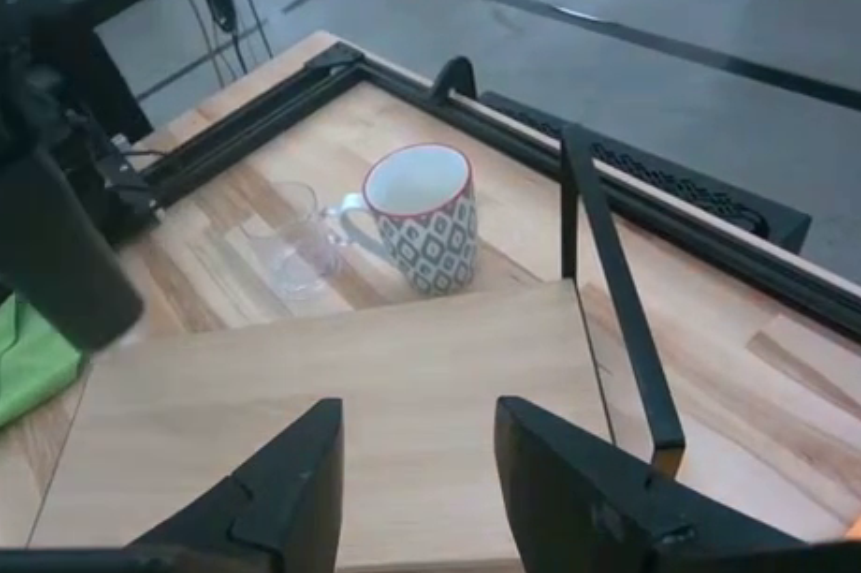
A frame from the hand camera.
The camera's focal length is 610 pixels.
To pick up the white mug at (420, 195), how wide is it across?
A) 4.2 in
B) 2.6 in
A
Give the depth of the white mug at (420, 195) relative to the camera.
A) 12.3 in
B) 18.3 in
B
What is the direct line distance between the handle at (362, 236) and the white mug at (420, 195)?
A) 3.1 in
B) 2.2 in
A
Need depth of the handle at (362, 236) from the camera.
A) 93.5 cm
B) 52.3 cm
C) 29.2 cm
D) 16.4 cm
B
